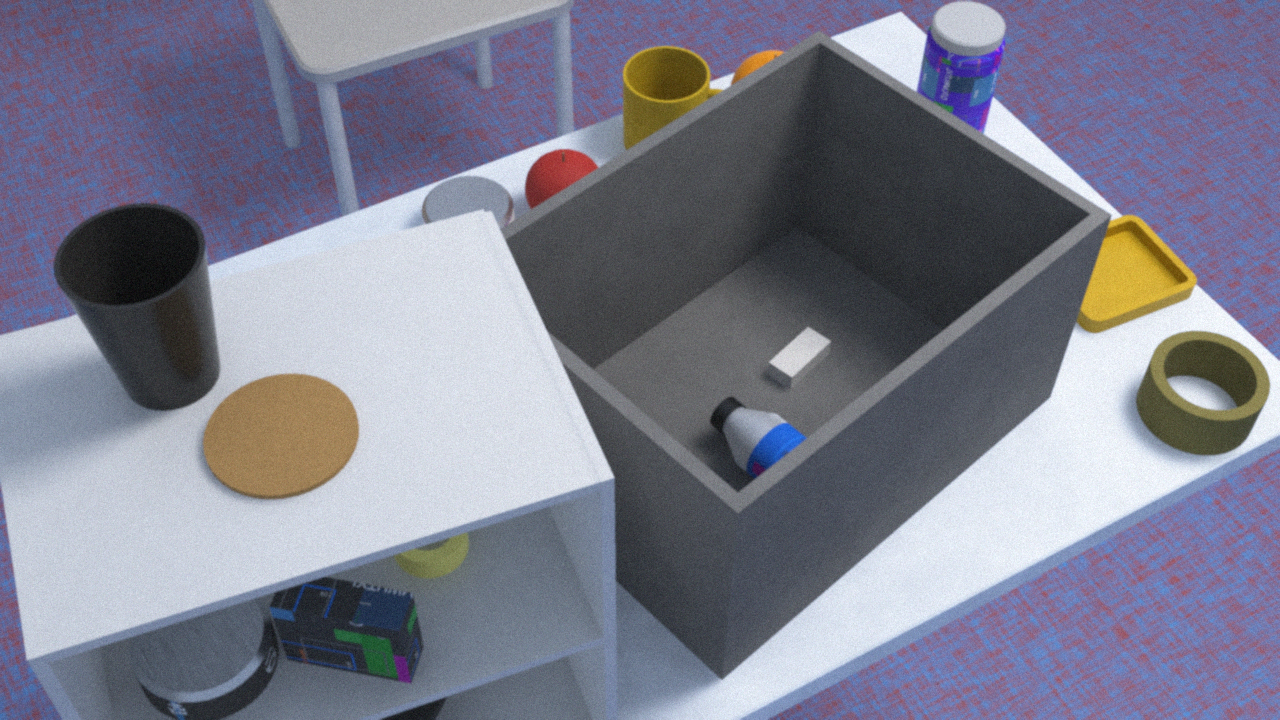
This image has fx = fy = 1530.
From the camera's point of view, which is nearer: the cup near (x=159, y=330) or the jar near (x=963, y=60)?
The cup.
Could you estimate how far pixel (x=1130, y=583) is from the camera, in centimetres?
Around 221 cm.
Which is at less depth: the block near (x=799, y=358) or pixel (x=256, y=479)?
Pixel (x=256, y=479).
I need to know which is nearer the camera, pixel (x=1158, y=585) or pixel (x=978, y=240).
Pixel (x=978, y=240).
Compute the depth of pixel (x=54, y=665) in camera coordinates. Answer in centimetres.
Around 79 cm.
